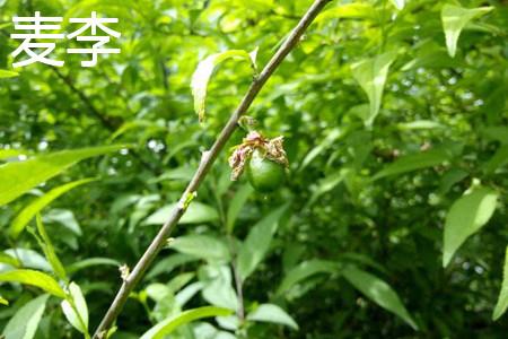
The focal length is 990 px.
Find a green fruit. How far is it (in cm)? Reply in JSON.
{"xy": [264, 173], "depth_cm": 21.6}
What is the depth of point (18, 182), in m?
0.18
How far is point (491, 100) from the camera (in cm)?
30.3
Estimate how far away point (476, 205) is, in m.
0.27
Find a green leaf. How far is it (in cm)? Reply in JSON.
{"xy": [41, 205], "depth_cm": 23.1}
